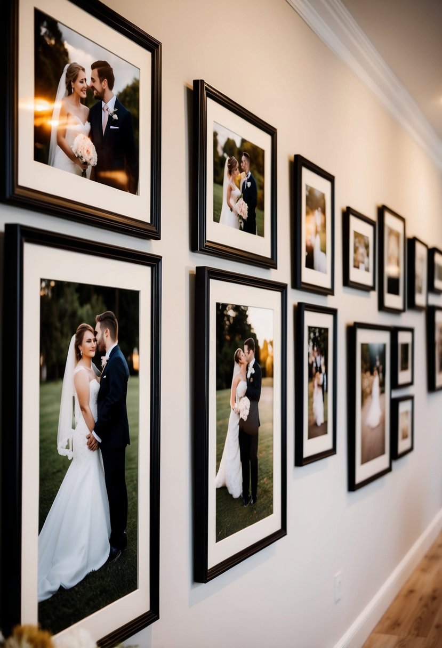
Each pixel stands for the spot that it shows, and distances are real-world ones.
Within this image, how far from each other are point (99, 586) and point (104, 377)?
17.5 inches

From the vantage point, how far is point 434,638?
2.87 meters

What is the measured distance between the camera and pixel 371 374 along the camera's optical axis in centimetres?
296

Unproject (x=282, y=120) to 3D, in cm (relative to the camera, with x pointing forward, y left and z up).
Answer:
(213, -23, 76)

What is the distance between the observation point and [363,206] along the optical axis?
9.65 feet

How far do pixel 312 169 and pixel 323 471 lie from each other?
4.14 feet

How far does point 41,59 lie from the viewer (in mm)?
1088

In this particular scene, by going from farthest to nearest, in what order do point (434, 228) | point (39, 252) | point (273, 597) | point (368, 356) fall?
1. point (434, 228)
2. point (368, 356)
3. point (273, 597)
4. point (39, 252)

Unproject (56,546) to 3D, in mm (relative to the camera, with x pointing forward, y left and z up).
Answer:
(1109, 318, -431)

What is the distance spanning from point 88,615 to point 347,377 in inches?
72.2

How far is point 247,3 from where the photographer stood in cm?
189

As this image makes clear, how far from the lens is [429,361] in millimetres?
4164

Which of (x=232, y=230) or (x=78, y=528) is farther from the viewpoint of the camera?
(x=232, y=230)

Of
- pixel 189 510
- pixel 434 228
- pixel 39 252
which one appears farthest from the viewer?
pixel 434 228

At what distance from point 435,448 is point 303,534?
253 cm

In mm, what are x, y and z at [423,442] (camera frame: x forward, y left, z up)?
(4016, -1415, -827)

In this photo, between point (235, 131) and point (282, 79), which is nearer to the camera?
point (235, 131)

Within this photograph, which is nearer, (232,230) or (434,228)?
(232,230)

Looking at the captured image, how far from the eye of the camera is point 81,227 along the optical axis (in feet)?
3.98

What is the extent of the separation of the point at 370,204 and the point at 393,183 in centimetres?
51

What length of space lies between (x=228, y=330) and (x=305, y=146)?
1031mm

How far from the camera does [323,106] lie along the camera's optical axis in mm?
2508

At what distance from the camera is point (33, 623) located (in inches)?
41.7
